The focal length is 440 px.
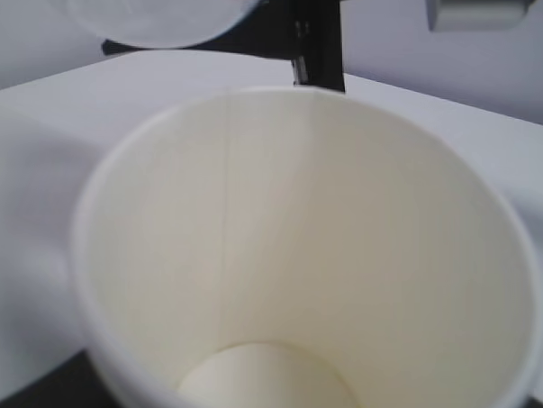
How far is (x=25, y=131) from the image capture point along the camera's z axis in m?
0.347

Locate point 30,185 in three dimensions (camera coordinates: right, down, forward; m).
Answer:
(-0.158, -0.013, 0.291)

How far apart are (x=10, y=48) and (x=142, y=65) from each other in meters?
0.141

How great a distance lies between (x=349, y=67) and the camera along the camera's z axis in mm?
620

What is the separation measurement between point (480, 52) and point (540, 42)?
0.062m

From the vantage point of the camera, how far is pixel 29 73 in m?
0.441

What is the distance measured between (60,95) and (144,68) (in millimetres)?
123

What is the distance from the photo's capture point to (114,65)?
1.636 ft

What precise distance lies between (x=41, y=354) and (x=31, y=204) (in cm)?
11.5

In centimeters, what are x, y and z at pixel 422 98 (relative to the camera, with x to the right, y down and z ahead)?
(19.4, -13.5, 56.7)

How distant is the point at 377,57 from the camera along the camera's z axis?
59.4 cm

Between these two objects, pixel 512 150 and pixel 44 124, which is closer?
pixel 44 124

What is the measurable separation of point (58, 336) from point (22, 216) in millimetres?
98

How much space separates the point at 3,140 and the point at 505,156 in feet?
1.465

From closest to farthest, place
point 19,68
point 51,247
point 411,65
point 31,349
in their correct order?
point 31,349
point 51,247
point 19,68
point 411,65

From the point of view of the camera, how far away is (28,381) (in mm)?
180

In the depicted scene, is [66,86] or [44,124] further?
[66,86]

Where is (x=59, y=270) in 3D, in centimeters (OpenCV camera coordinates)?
(-10.9, 3.4, 23.2)

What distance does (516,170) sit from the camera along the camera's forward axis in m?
0.417

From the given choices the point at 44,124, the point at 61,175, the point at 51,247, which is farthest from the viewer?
the point at 44,124

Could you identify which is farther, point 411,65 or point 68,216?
point 411,65

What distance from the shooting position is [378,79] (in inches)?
23.97

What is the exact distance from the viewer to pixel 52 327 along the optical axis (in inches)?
7.99
